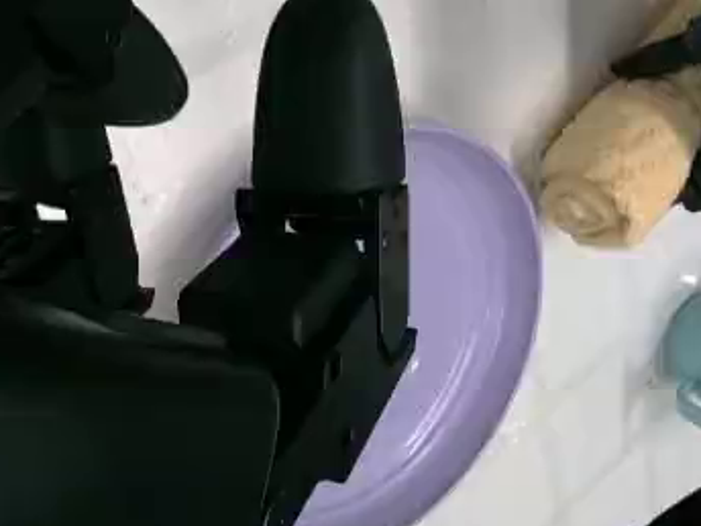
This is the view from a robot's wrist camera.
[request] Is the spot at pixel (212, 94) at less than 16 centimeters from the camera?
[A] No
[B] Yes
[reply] [A] No
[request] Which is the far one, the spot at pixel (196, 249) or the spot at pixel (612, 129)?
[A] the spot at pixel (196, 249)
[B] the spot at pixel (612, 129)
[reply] [B] the spot at pixel (612, 129)
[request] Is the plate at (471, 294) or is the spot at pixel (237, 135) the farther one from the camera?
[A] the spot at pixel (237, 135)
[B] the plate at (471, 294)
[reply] [B] the plate at (471, 294)
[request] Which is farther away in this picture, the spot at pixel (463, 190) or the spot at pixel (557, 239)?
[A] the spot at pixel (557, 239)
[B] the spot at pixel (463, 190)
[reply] [A] the spot at pixel (557, 239)
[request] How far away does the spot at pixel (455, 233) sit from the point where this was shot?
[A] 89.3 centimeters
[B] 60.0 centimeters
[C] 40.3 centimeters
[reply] [C] 40.3 centimeters
